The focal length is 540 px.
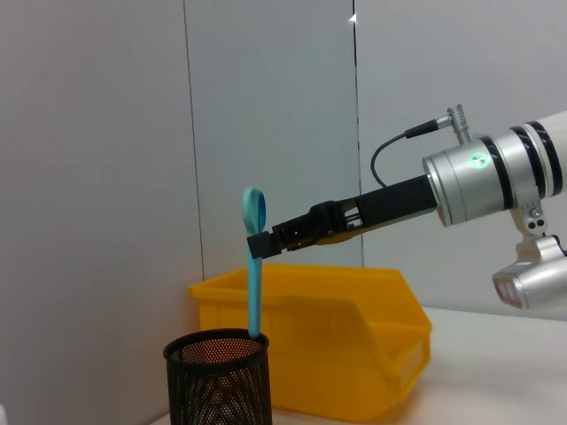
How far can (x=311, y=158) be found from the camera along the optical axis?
0.797m

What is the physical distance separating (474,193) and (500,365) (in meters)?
0.330

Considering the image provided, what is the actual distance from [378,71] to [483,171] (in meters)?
0.548

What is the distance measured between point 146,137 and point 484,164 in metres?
0.313

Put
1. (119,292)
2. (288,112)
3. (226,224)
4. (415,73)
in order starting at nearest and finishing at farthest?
1. (119,292)
2. (226,224)
3. (288,112)
4. (415,73)

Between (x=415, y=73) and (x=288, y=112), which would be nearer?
(x=288, y=112)

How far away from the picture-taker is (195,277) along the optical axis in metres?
0.589

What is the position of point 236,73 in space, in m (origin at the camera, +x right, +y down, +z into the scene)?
(-0.048, -0.170, 0.648)

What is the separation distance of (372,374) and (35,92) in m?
0.367

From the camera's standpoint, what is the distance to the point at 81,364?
18.30 inches

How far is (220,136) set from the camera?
24.50 inches

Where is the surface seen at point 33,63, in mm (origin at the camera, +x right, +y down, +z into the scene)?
(-191, -119, 427)

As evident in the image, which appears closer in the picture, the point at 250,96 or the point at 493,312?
the point at 250,96

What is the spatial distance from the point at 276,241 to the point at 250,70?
33.0 cm

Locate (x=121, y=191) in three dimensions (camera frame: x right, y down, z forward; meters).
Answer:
(-0.144, -0.021, 0.502)

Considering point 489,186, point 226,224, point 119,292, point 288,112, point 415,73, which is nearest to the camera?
point 489,186

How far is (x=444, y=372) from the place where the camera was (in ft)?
2.015

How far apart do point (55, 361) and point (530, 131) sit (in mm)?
403

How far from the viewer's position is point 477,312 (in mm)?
843

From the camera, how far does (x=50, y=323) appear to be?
44.1 centimetres

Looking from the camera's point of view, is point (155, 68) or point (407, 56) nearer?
point (155, 68)

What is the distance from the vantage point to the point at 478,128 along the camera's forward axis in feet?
2.676

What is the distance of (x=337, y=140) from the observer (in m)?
0.862
